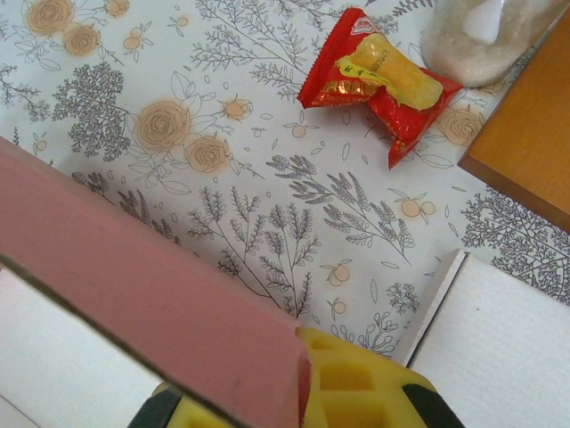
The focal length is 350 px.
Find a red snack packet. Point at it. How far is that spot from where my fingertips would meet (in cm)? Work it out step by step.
Where the fingertips would meet: pixel (292, 346), depth: about 9.3 cm
Red snack packet: pixel (357, 69), depth: about 20.3 cm
Ahead = object depth - fingertip depth = 20.3 - 9.3 = 11.0 cm
Right of the fingertips: about 4.0 cm
Down from the fingertips: about -12.0 cm
Total distance = sqrt(ahead^2 + right^2 + down^2) = sqrt(11.0^2 + 4.0^2 + (-12.0)^2) = 16.8 cm
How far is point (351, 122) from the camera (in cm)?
23.7
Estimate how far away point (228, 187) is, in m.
0.233
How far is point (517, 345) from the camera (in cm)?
16.8
